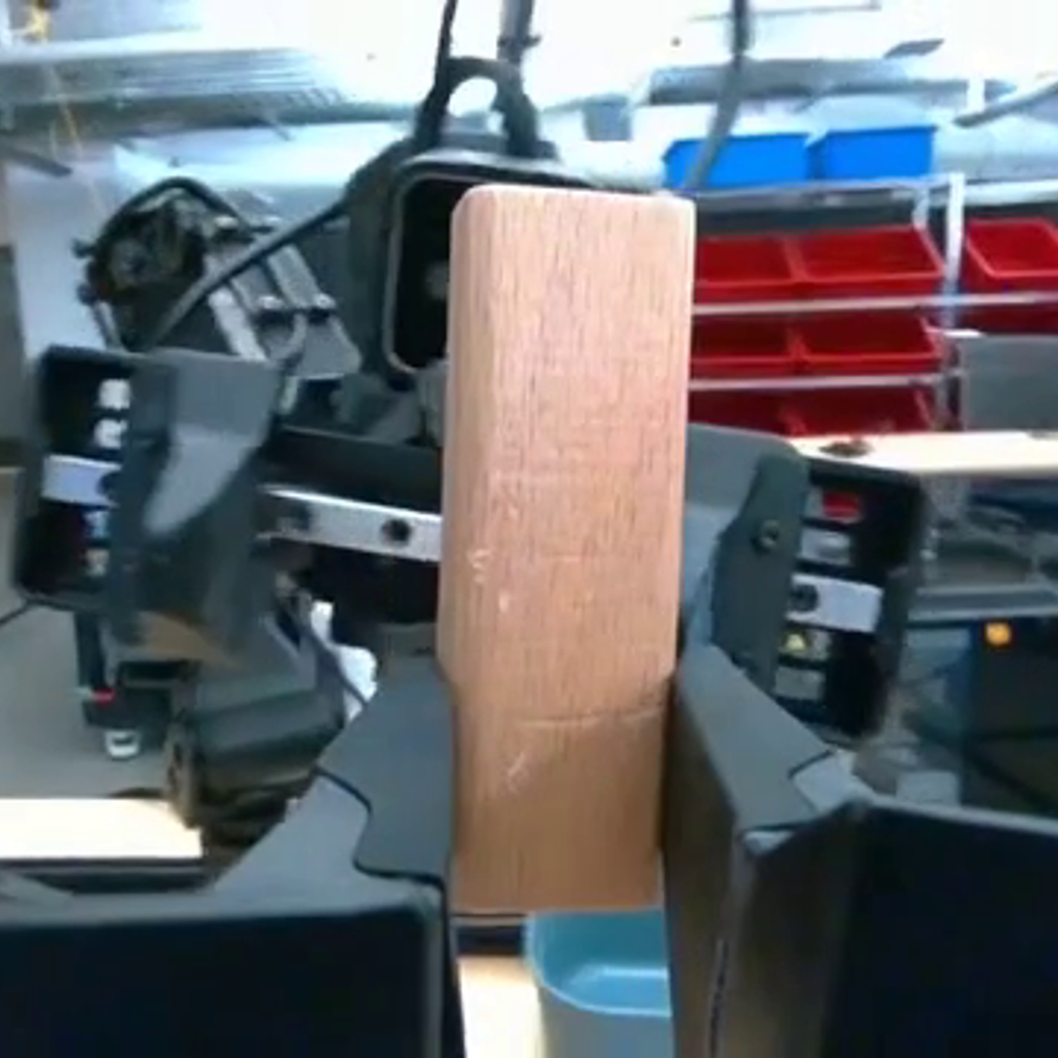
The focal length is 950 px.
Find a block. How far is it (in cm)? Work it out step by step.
Location: (565, 545)
Opposite edges: (549, 913), (573, 193)
Apparent size = sqrt((573 - 549)^2 + (913 - 193)^2) = 720 px
True size ≈ 7.3 cm
Distance = focal length * true size / apparent size = 950 * 7.3 / 720 = 9.6 cm
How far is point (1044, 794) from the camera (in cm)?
217.6
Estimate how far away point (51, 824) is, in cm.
67.9
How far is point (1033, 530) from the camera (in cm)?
323.8
